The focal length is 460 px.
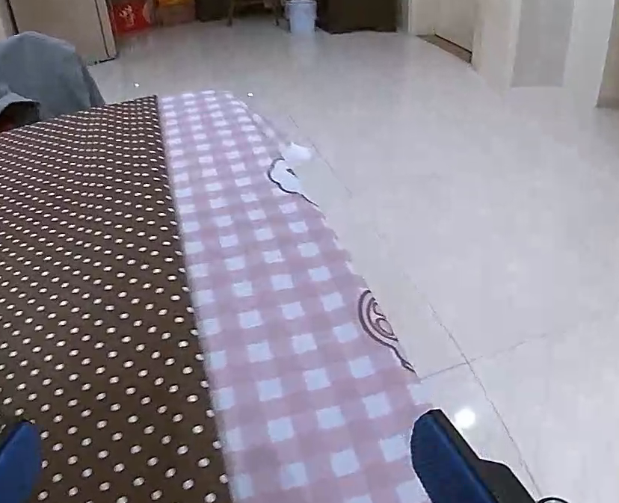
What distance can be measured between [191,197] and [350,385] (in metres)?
0.201

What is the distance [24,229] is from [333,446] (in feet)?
0.961

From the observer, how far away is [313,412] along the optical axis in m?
0.213

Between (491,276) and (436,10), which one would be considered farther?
(436,10)

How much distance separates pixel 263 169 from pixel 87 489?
0.284 meters

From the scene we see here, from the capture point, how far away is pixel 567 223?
1.620 meters

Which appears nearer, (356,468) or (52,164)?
(356,468)

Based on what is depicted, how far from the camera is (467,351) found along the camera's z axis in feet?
3.823

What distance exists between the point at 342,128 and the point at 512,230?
3.075 ft

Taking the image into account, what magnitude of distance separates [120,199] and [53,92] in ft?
1.582

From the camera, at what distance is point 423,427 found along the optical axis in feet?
0.350

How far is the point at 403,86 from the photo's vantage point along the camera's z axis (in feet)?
8.412

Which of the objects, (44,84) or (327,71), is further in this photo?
(327,71)

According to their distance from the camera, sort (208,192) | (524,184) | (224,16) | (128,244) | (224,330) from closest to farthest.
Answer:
(224,330) → (128,244) → (208,192) → (524,184) → (224,16)

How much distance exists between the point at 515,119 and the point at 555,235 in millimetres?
1035

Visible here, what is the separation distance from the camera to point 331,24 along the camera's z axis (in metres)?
3.427

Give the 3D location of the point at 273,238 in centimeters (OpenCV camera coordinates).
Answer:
(-2.4, -0.9, 31.4)

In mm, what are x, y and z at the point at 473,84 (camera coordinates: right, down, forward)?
(1072, -1056, 2686)

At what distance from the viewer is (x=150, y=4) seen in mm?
3946

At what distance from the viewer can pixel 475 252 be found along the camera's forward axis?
1465 millimetres

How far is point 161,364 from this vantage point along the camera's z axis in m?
0.228

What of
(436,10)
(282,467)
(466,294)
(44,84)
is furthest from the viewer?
(436,10)

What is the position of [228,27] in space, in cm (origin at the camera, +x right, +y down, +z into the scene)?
(-64.6, -202.0, 375.5)
